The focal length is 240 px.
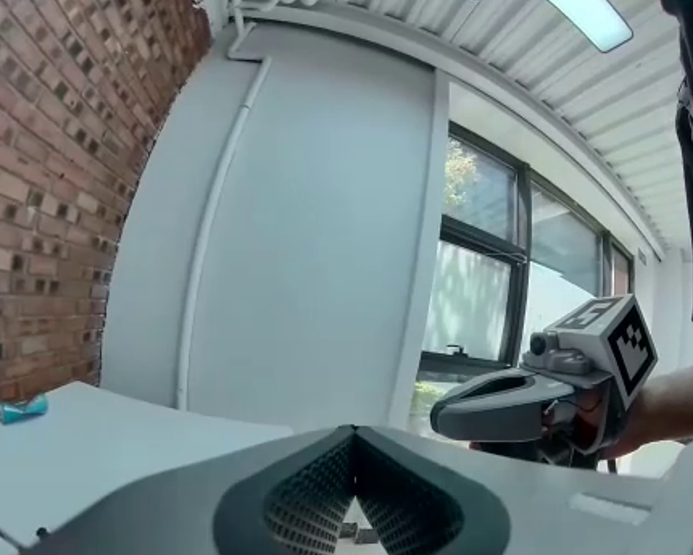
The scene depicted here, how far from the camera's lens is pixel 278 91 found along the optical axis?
1.069m

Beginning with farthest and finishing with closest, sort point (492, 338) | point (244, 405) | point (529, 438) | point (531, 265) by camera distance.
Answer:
1. point (531, 265)
2. point (492, 338)
3. point (244, 405)
4. point (529, 438)

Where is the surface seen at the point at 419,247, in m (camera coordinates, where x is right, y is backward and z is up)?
(0.328, -1.071, 0.139)

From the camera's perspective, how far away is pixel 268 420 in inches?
34.17

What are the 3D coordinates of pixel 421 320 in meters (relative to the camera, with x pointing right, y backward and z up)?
(0.330, -1.023, -0.184)

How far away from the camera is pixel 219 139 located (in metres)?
0.979

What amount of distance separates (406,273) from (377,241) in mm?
193

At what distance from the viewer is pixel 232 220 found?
95.1 centimetres

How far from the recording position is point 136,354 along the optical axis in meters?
0.786

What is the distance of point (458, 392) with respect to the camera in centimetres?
15.3

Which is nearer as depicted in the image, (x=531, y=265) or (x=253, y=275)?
(x=253, y=275)

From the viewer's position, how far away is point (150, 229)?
86.8cm

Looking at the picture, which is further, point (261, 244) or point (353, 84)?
point (353, 84)

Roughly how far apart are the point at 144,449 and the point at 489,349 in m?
1.839

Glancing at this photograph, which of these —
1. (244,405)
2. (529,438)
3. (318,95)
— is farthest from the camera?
(318,95)

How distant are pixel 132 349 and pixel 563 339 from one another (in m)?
1.254

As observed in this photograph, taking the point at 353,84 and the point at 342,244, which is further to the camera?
the point at 353,84

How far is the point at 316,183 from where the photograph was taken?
1.040 m

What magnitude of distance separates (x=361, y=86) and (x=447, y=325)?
4.811 feet

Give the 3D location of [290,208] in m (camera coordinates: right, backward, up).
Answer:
(-0.232, -1.003, 0.289)

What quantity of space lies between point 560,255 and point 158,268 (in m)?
2.908

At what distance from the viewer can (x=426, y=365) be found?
1.317 m

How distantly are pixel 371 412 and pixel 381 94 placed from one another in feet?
5.276
